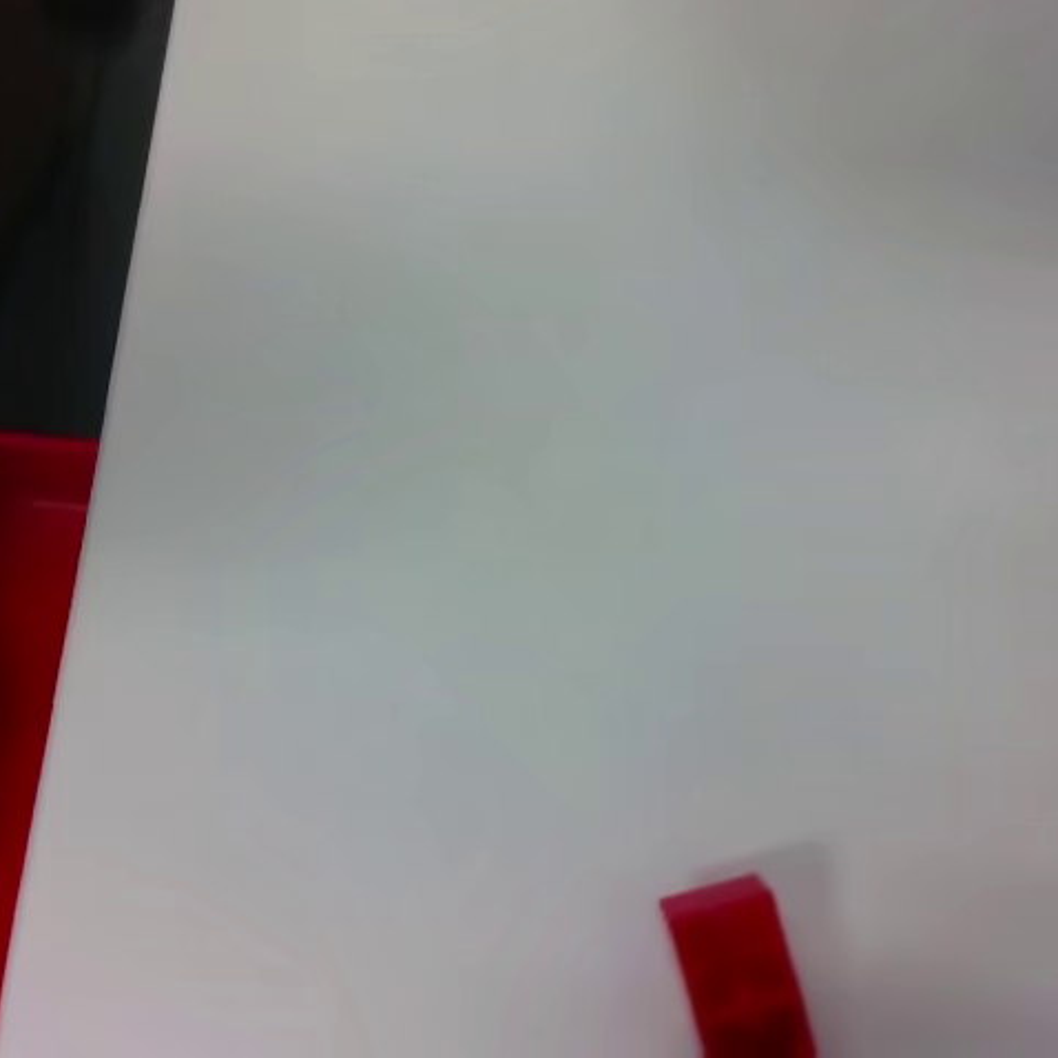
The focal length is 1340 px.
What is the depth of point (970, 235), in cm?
23.2
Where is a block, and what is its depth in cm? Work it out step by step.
Position in the image: (740, 966)
Edge pixels: (686, 992), (793, 961)
Size in pixels = √((793 - 686)² + (992 - 961)²) = 111 px
True size ≈ 1.6 cm
Distance = focal length · true size / size in pixels = 1340 · 1.6 / 111 = 19.3 cm
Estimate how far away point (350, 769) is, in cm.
21.6
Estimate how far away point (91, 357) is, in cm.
108.3
